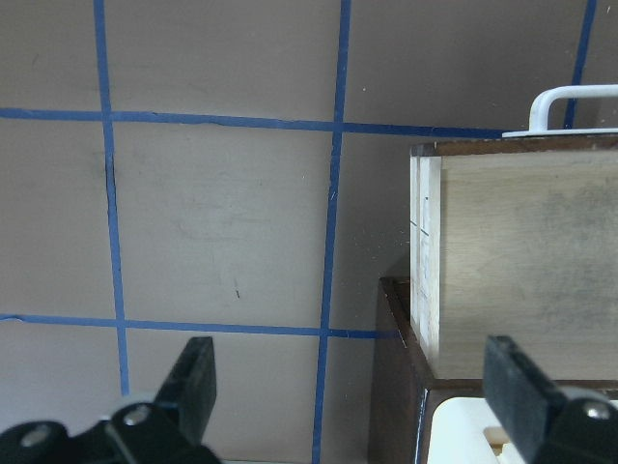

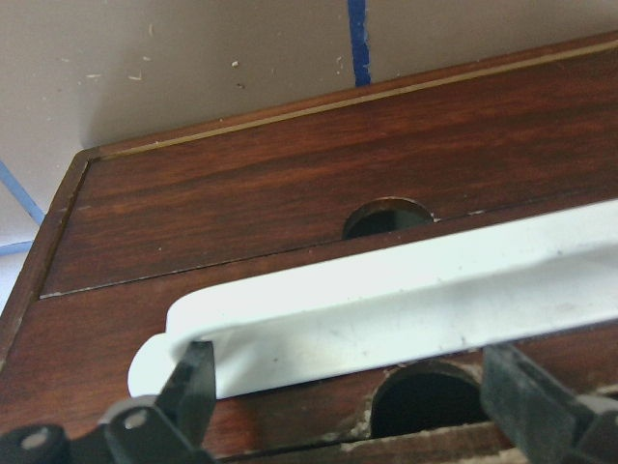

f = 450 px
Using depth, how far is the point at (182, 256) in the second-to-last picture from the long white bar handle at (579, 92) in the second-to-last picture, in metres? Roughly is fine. 0.40 m
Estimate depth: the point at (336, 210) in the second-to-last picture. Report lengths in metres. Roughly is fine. 0.49 m
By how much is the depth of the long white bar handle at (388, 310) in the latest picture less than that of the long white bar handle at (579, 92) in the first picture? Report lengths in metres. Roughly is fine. 0.18 m
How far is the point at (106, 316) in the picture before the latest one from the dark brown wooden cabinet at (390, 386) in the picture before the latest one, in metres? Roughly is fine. 0.33 m
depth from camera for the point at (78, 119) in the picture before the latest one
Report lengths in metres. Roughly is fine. 0.47 m
